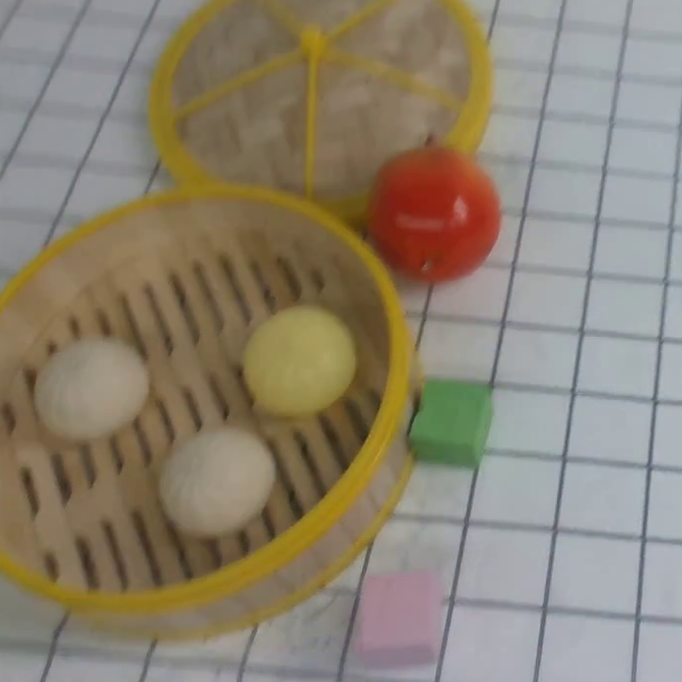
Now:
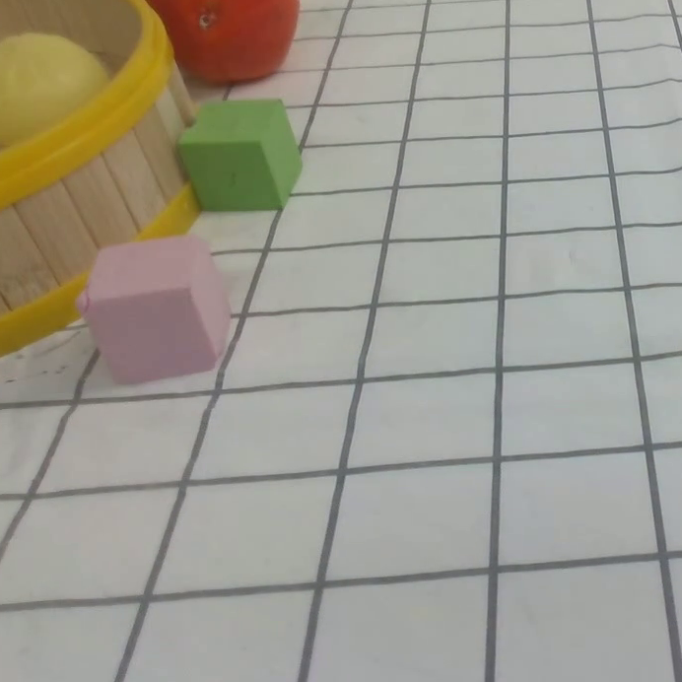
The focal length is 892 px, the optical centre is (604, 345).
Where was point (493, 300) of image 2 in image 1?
[631, 621]
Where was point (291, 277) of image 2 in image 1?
[485, 561]
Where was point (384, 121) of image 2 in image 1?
[558, 363]
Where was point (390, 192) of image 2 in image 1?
[560, 464]
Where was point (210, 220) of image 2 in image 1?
[423, 472]
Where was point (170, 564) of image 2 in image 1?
out of view
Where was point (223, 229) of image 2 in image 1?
[433, 487]
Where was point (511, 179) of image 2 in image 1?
[656, 468]
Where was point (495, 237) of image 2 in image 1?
[637, 540]
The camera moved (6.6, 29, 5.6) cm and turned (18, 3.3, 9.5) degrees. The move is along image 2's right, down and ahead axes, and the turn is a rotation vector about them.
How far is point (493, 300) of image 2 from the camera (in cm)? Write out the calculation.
Same point in image 1: (631, 621)
Lens distortion: small
Corrected for the turn = (631, 621) rotated by (-18, -3.3, -9.5) degrees = (658, 966)
Parallax in y = 966 − 300 = 666 px
Pixels from centre = 966 − 345 = 621 px
Depth = (focal length × move down − pixels from centre × move ahead) / parallax = (892 × 29 − 621 × 5.6) / 666 = (25868 − 3477.6) / 666 = 22390.4 / 666 = 33.6 cm
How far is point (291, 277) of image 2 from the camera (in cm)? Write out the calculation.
Same point in image 1: (485, 561)
Lens distortion: small
Corrected for the turn = (485, 561) rotated by (-18, -3.3, -9.5) degrees = (480, 922)
Parallax in y = 922 − 277 = 645 px
Pixels from centre = 922 − 345 = 577 px
Depth = (focal length × move down − pixels from centre × move ahead) / parallax = (892 × 29 − 577 × 5.6) / 645 = (25868 − 3231.2) / 645 = 22636.8 / 645 = 35.1 cm
